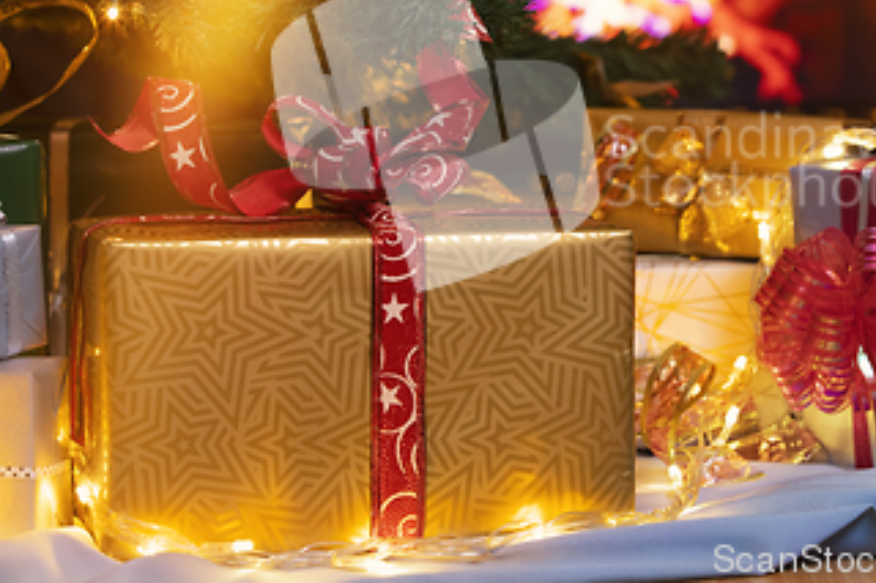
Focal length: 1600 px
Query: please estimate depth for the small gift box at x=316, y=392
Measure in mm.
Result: 723
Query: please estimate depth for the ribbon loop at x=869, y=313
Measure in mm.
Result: 810
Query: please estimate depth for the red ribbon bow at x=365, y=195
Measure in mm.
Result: 770
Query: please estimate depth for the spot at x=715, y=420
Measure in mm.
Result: 821
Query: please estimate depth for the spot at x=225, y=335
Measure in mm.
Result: 716
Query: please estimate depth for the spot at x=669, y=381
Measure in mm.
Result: 835
